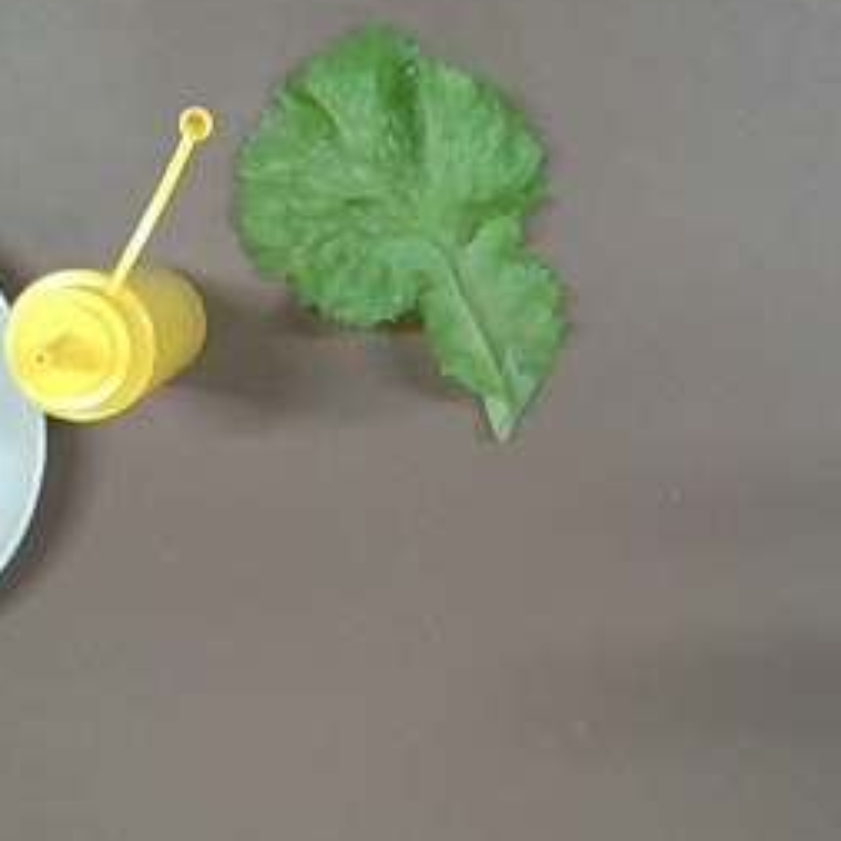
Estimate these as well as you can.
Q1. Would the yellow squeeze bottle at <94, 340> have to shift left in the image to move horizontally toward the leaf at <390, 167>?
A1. no

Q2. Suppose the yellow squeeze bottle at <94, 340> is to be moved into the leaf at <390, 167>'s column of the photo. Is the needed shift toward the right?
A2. yes

